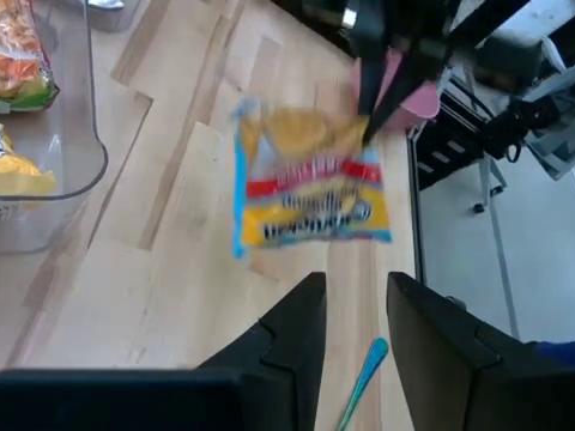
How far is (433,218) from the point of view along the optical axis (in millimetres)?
2058

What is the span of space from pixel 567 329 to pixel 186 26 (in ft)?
9.399

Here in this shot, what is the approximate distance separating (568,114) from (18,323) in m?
0.829

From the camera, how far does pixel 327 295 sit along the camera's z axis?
1.344 ft

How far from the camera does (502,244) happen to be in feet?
7.692

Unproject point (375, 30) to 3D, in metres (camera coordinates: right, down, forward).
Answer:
(0.062, -0.131, 0.270)

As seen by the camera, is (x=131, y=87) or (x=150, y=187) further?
(x=131, y=87)

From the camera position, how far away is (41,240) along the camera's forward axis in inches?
11.49

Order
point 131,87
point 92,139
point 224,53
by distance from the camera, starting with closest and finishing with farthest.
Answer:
point 92,139 < point 131,87 < point 224,53

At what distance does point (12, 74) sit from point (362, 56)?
25.1 centimetres

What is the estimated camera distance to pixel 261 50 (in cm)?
52.1

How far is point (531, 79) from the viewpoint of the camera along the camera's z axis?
0.802ft

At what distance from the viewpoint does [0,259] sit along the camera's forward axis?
0.911ft

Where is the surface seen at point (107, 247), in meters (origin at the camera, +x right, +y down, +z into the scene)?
(-0.140, 0.025, 0.317)

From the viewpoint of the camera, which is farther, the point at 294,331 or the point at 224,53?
the point at 224,53

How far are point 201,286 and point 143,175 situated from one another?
4.43 inches

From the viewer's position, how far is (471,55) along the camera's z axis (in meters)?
0.258
